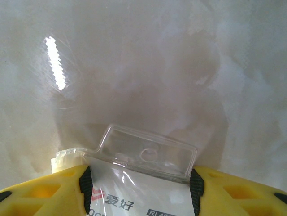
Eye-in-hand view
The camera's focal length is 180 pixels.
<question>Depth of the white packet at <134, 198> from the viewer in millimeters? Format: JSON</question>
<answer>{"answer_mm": 95}</answer>
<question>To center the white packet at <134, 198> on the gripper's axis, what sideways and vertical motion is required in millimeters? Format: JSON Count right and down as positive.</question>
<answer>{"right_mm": -4, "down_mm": 12}</answer>
